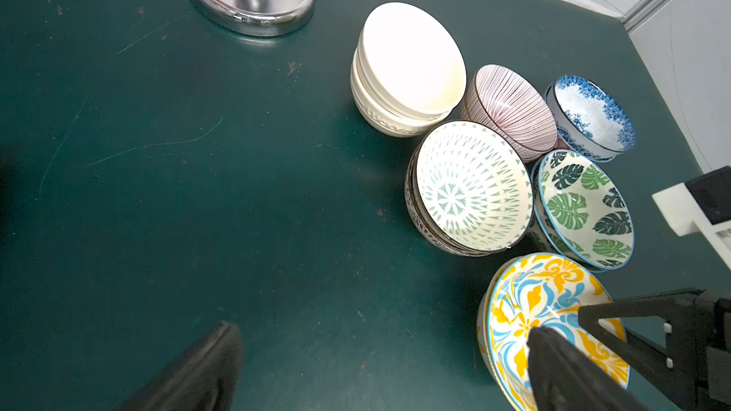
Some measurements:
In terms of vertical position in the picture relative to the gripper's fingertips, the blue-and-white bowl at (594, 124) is further up.
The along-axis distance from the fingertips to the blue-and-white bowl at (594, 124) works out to 326 millimeters.
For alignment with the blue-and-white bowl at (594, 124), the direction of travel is right.
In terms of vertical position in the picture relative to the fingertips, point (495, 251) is further up.
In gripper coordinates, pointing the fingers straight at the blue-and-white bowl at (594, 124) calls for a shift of 281 millimeters right and 41 millimeters down.
